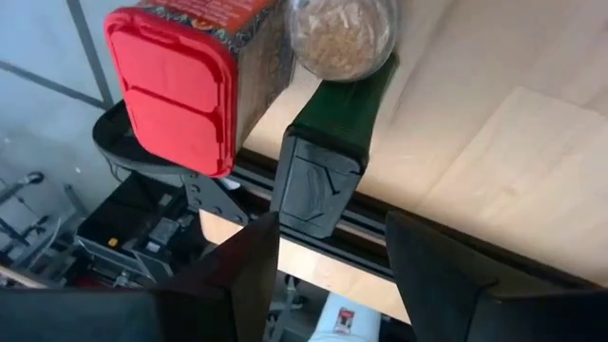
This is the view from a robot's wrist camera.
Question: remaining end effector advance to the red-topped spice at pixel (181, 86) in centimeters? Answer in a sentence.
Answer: Along the tool axis, the red-topped spice at pixel (181, 86) sits beyond the tool tip by 0.8cm.

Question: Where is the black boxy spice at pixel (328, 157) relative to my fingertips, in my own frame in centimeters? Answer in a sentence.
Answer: From the current fingertip position, the black boxy spice at pixel (328, 157) is reached by moving 0.3cm left, 2.6cm up and 0.0cm back.

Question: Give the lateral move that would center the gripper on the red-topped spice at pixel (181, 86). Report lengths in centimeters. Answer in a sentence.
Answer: Taken left-right from the claw, the red-topped spice at pixel (181, 86) is located 5.1cm left.

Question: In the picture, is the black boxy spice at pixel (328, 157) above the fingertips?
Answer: Yes.

